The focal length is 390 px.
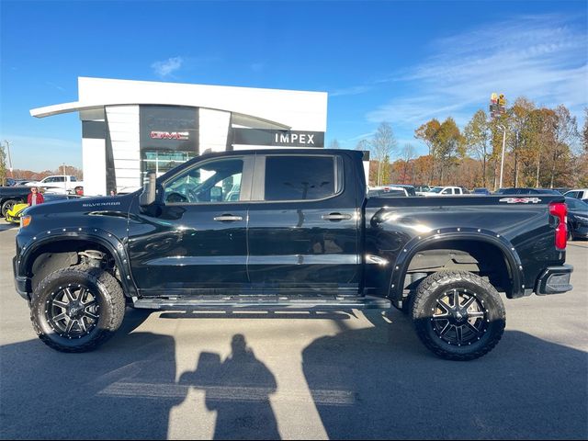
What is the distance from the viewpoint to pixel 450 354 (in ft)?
12.9

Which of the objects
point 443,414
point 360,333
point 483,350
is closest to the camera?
point 443,414

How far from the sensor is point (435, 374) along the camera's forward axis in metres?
3.65

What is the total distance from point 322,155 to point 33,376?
3513 millimetres

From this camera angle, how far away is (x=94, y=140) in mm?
21078

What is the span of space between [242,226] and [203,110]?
62.5ft

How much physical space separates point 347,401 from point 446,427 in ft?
2.45

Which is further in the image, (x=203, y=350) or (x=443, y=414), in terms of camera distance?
(x=203, y=350)

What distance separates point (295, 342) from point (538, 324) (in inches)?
126

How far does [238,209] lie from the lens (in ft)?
13.3

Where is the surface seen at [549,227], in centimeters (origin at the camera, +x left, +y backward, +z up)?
(-259, -394, -7)

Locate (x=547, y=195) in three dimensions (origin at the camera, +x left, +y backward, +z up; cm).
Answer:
(-263, -404, 26)

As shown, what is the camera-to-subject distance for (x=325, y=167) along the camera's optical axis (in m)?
4.26

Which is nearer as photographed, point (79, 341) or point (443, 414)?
point (443, 414)

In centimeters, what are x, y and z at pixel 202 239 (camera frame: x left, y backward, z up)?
(94, -401, -19)

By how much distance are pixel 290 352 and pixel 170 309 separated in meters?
1.34

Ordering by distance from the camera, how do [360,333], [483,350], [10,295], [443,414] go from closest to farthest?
1. [443,414]
2. [483,350]
3. [360,333]
4. [10,295]

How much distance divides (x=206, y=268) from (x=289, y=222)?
0.99 m

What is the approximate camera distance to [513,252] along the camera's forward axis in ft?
12.9

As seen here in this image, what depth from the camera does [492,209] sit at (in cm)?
395

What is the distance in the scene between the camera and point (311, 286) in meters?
4.11

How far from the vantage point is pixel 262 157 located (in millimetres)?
4277

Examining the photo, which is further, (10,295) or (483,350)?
(10,295)
